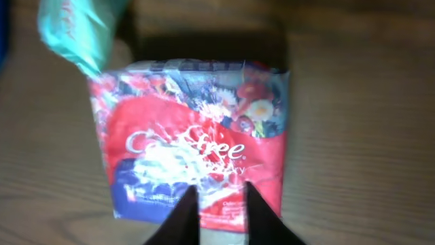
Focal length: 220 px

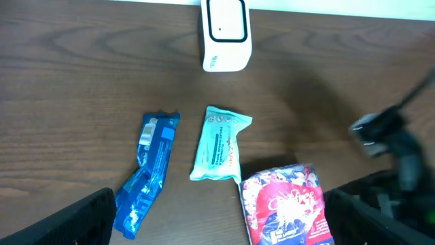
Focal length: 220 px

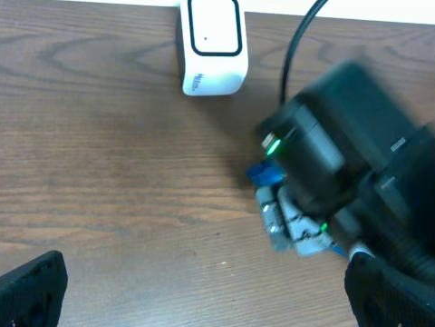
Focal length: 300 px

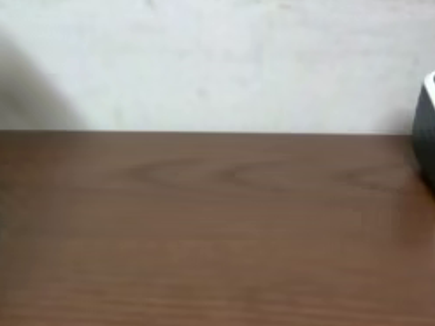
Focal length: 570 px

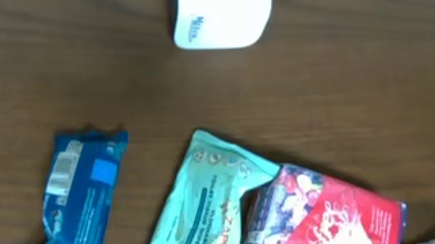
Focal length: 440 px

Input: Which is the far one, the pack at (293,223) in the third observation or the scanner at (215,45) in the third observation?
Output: The scanner
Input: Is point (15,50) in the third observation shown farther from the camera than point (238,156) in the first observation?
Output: Yes
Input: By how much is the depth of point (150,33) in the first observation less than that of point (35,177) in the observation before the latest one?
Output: 33.5 centimeters
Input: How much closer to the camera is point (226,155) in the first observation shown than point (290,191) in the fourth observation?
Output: 37.7 centimeters
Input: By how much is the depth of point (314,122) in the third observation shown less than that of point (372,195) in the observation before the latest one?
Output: 36.8 centimeters
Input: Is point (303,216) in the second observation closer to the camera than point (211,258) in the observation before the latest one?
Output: Yes
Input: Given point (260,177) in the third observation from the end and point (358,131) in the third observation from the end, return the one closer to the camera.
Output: Point (358,131) in the third observation from the end
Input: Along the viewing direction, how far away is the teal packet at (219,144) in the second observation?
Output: 34.8 centimeters
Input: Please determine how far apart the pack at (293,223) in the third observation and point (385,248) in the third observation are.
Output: 11.0 centimeters
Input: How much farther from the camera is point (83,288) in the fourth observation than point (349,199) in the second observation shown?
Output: 29.6 centimeters
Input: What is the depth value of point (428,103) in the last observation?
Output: 49.3 centimeters
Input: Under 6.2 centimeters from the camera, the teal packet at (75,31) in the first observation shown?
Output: No
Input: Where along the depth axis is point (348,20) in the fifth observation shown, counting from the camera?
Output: 50.7 centimeters
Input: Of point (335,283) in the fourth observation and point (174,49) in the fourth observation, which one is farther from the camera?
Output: Point (174,49) in the fourth observation
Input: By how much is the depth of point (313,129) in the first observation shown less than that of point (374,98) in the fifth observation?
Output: 29.2 centimeters
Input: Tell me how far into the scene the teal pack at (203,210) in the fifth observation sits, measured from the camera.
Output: 34.3 centimeters
